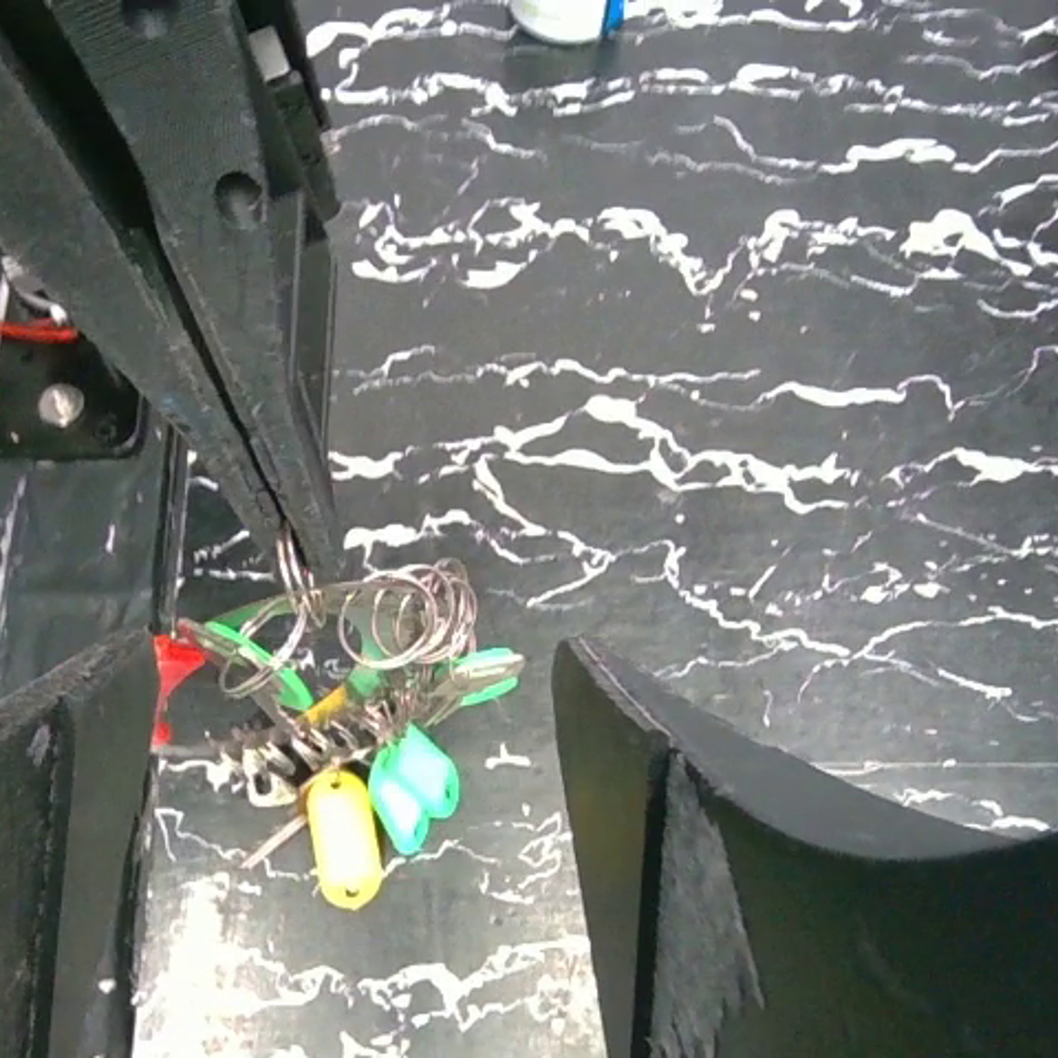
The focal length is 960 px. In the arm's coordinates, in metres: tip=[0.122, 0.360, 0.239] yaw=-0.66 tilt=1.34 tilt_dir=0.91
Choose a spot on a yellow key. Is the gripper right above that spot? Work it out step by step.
Yellow key: pixel (349, 865)
Where the gripper would land: (392, 859)
Error right in the image ≈ -0.015 m
Error up in the image ≈ -0.004 m
Image right, in the arm's axes = (cos(yaw), sin(yaw)) = (cos(-0.66), sin(-0.66)) = (0.790, -0.613)
Image up, in the arm's axes = (-sin(yaw), cos(yaw)) = (0.613, 0.790)
Move = error right × image right + error up × image up = -0.015 × (0.790, -0.613) + (-0.004) × (0.613, 0.790) = (-0.014, 0.006) m
New position = tip + move = (0.122, 0.360) + (-0.014, 0.006) = (0.108, 0.366) m
Length of the move = √((-0.014)² + 0.006²) = 0.015 m
Lined up (within 0.02 m)? 0.015 < 0.02, so yes
